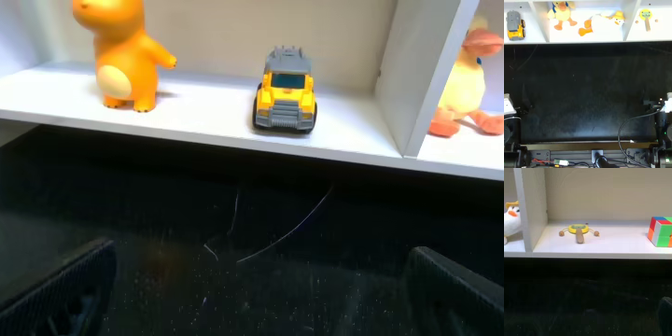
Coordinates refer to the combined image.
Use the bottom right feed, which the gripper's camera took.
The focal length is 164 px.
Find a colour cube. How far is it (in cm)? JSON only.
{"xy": [666, 231], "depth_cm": 31.7}
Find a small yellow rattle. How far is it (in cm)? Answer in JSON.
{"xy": [579, 232], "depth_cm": 37.6}
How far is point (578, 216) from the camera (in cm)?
46.5
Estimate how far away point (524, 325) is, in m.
0.268
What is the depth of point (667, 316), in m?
0.086
